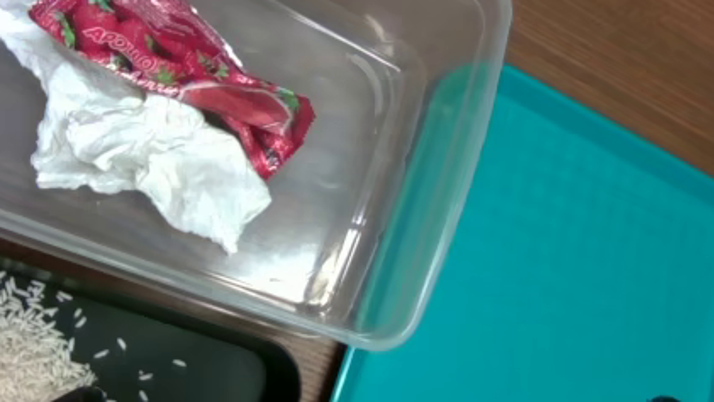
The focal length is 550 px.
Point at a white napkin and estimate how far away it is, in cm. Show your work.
Pixel: (128, 139)
Opposite edges: (62, 187), (132, 85)
Size in pixels = √((132 - 62)² + (187 - 85)²) = 124 px
Actual size ≈ 5.7 cm
Distance from the camera = focal length × actual size / size in pixels = 550 × 5.7 / 124 = 25.3 cm
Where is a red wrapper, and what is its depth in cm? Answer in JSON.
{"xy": [109, 12], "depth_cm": 25.1}
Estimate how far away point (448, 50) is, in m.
0.31
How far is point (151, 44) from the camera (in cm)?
26.2
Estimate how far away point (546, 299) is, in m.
0.37
